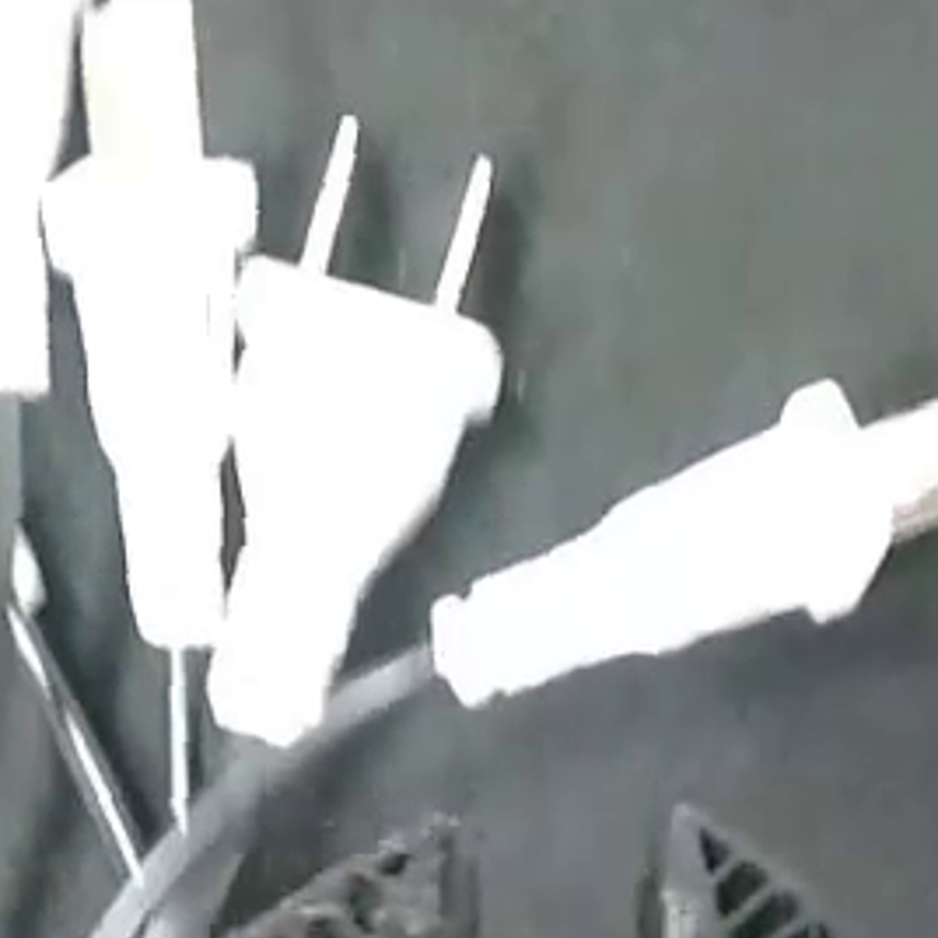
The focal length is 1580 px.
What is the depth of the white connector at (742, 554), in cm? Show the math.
True span ≈ 1.6 cm
Opposite edges: (690, 466), (777, 614)
Span in pixels = √((777 - 690)² + (614 - 466)²) = 172 px
Distance = focal length · true span / span in pixels = 1580 · 1.6 / 172 = 14.7 cm
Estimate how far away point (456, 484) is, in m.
0.157
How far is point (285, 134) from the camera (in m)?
0.153
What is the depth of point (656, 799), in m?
0.160
